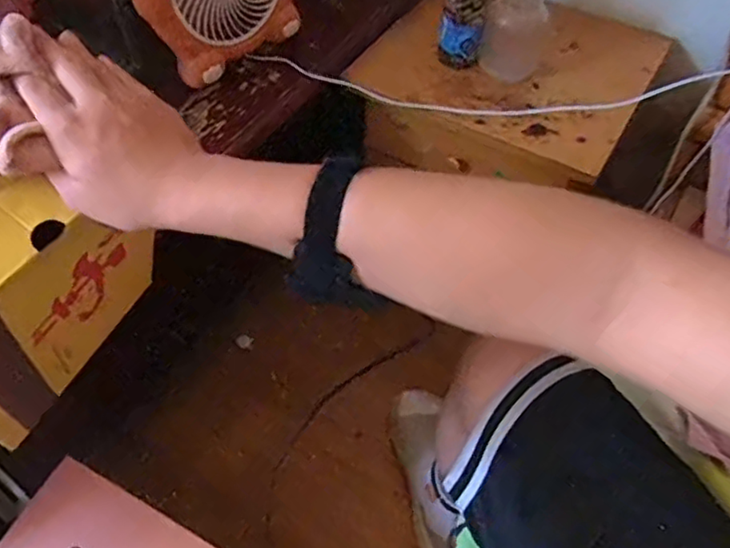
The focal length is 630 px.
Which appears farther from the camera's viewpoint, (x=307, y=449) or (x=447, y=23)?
(x=307, y=449)

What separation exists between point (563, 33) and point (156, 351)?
84.2 cm

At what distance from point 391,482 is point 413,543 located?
3.80 inches

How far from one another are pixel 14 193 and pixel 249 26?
1.827ft

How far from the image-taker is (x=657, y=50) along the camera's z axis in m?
1.012

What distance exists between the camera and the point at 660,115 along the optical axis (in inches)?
39.27

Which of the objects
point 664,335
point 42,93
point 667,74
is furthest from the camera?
point 667,74

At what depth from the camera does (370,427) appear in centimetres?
112.6

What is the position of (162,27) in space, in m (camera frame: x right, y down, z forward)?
(-0.264, -0.321, 0.788)

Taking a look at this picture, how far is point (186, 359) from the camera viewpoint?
1.062m

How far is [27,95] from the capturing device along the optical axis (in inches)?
15.83

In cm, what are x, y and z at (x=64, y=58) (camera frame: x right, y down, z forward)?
(-20.6, -14.8, 41.2)

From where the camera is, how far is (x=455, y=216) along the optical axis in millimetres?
327

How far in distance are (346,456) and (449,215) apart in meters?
0.833

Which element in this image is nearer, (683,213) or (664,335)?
(664,335)

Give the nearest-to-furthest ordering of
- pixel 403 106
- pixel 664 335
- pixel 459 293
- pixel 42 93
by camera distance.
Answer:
pixel 664 335, pixel 459 293, pixel 42 93, pixel 403 106

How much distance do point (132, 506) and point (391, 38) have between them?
755mm

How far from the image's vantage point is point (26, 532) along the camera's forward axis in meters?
0.806

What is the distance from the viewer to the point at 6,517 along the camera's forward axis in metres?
0.900

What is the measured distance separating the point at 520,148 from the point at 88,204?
642 millimetres

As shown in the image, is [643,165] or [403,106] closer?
[403,106]

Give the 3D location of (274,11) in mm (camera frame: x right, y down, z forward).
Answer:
(-133, -384, 891)

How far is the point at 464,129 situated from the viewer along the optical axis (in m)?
0.905
